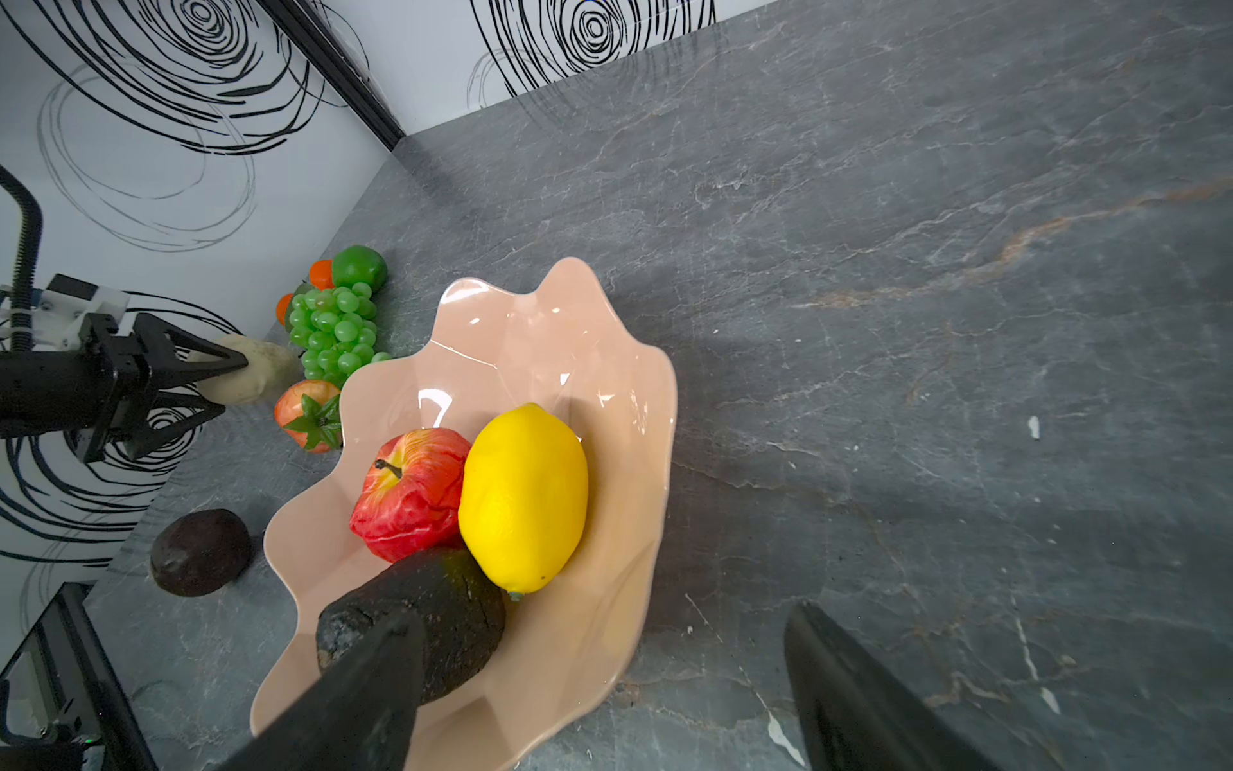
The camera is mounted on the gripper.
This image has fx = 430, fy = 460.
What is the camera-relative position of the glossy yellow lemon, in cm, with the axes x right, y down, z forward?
(-3.5, 4.0, 19.3)
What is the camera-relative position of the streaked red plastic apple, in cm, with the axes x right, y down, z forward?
(-9.4, 6.1, 20.6)
